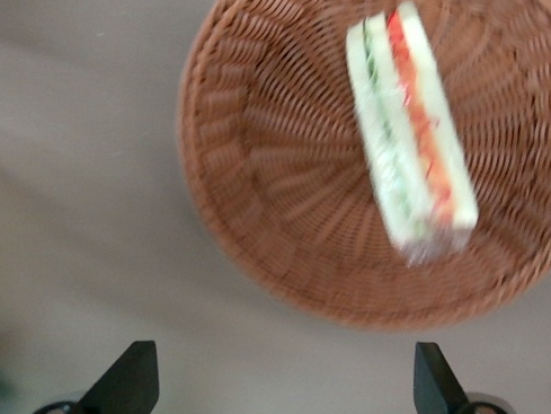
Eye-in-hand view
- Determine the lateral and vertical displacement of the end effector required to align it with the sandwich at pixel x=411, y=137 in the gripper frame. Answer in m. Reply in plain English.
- Jog 0.064 m right and 0.077 m up.
